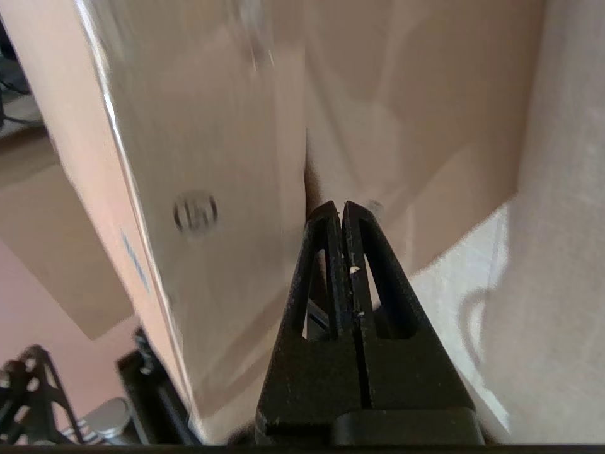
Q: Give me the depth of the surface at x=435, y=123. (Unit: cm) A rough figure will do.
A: 16 cm
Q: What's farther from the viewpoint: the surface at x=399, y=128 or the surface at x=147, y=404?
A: The surface at x=147, y=404
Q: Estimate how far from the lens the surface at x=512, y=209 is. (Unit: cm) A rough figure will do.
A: 25 cm
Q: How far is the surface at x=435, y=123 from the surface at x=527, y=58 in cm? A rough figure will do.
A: 6 cm
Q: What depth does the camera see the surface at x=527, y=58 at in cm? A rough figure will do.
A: 18 cm
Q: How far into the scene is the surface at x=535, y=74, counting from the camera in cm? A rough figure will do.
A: 19 cm
